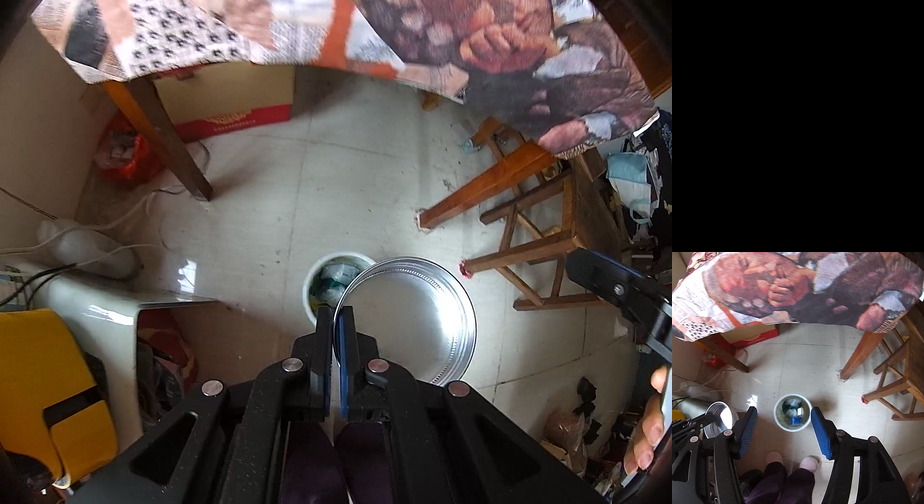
The printed cloth at (786, 291) lies at roughly 16.7 cm from the camera.
Of the white trash bin at (793, 413) and point (857, 343), the one nearer the lens is the white trash bin at (793, 413).
The range from the camera to point (754, 344) is 90.2 cm.
By my estimate, point (699, 310) is 18.1 cm from the camera.
Checking point (775, 436) against point (734, 387), the farther from the camera turns out to be point (734, 387).
Relative to the camera, point (805, 359) sits at a depth of 81.8 cm.
From the viewpoint of this photo, point (745, 369) is 80.2 cm away.
